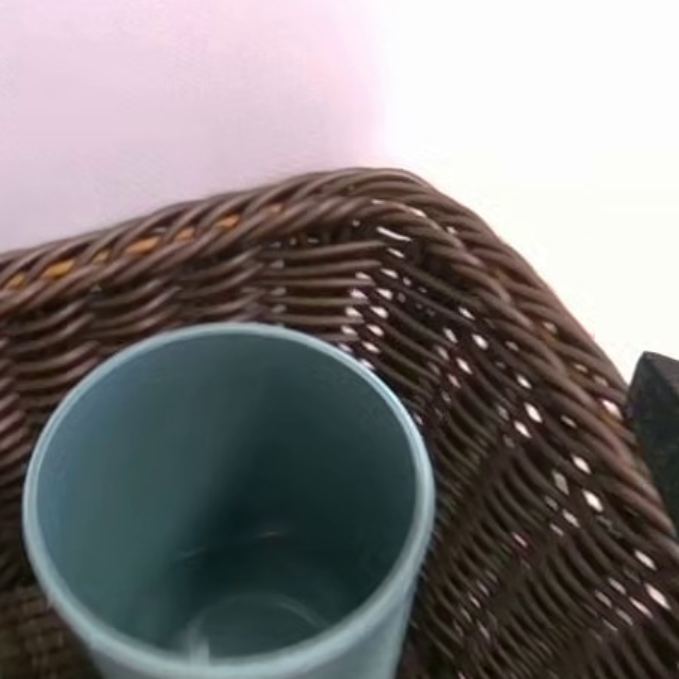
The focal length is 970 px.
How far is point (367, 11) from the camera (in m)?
0.218
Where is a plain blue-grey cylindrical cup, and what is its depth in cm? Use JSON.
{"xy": [228, 477], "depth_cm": 23.4}
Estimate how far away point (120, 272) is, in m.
0.228
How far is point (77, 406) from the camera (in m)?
0.185
